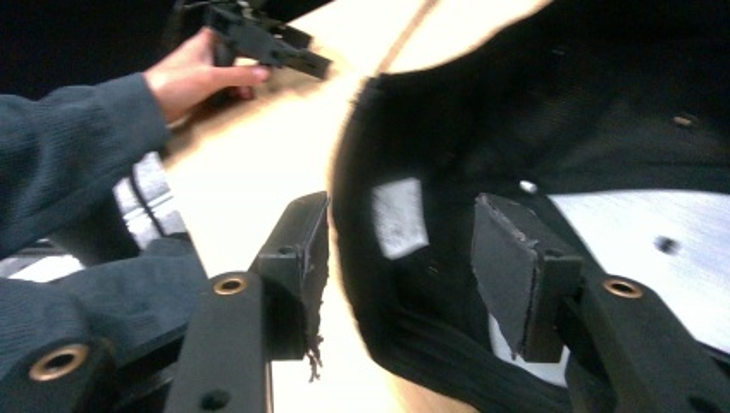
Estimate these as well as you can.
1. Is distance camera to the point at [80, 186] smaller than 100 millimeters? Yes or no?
no
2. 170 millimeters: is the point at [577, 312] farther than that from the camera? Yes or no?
no
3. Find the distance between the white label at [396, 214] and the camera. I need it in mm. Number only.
249
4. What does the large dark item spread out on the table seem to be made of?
It seems to be made of black fabric.
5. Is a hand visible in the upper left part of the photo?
Yes, a hand can be seen there holding a dark device.
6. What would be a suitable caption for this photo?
A gripper hovers over dark cloth on a light tabletop while someone in a long-sleeved top holds a black device nearby.
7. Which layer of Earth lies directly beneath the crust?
The mantle lies directly beneath the crust.
